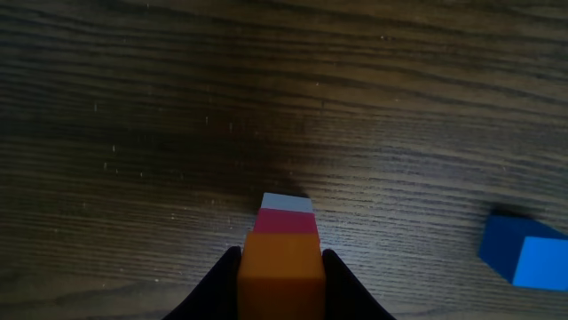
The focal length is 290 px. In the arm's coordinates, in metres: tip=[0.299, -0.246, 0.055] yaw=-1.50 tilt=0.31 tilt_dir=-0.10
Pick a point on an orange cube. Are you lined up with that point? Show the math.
Orange cube: pixel (280, 266)
Going straight down, the gripper lands at: (278, 267)
Offset right in the picture ~ 0.000 m
Offset up in the picture ~ 0.007 m
Picture right, in the arm's axes = (cos(yaw), sin(yaw)) = (cos(-1.50), sin(-1.50)) = (0.071, -0.997)
Picture up, in the arm's axes = (-sin(yaw), cos(yaw)) = (0.997, 0.071)
Move = offset right * picture right + offset up * picture up = 0.000 * (0.071, -0.997) + 0.007 * (0.997, 0.071) = (0.007, 0.000) m
New position = tip + move = (0.299, -0.246) + (0.007, 0.000) = (0.306, -0.246) m
Distance to move = sqrt(0.007**2 + 0.000**2) = 0.007 m
Lined up (within 0.02 m)? 0.007 < 0.02, so yes
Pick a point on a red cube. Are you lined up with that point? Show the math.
Red cube: pixel (287, 221)
Going straight down, the gripper lands at: (278, 267)
Offset right in the picture ~ 0.003 m
Offset up in the picture ~ 0.007 m
Picture right, in the arm's axes = (cos(yaw), sin(yaw)) = (cos(-1.50), sin(-1.50)) = (0.071, -0.997)
Picture up, in the arm's axes = (-sin(yaw), cos(yaw)) = (0.997, 0.071)
Move = offset right * picture right + offset up * picture up = 0.003 * (0.071, -0.997) + 0.007 * (0.997, 0.071) = (0.007, -0.002) m
New position = tip + move = (0.299, -0.246) + (0.007, -0.002) = (0.306, -0.248) m
Distance to move = sqrt(0.007**2 + (-0.002)**2) = 0.007 m
Lined up (within 0.02 m)? 0.007 < 0.02, so yes
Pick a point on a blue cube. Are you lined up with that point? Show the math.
Blue cube: pixel (524, 253)
Going straight down, the gripper lands at: (278, 267)
Offset right in the picture ~ 0.116 m
Offset up in the picture ~ -0.014 m (measured parallel to the ground, though from here the point appears above the landing spot)
Picture right, in the arm's axes = (cos(yaw), sin(yaw)) = (cos(-1.50), sin(-1.50)) = (0.071, -0.997)
Picture up, in the arm's axes = (-sin(yaw), cos(yaw)) = (0.997, 0.071)
Move = offset right * picture right + offset up * picture up = 0.116 * (0.071, -0.997) + (-0.014) * (0.997, 0.071) = (-0.006, -0.117) m
New position = tip + move = (0.299, -0.246) + (-0.006, -0.117) = (0.293, -0.363) m
Distance to move = sqrt((-0.006)**2 + (-0.117)**2) = 0.117 m
Lined up (within 0.02 m)? 0.117 >= 0.02, so no
